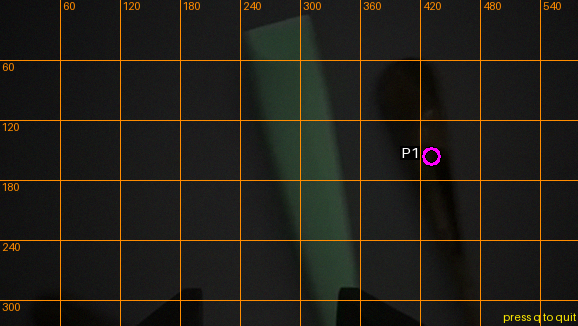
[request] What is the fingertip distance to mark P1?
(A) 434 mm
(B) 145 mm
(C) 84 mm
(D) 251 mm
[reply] C
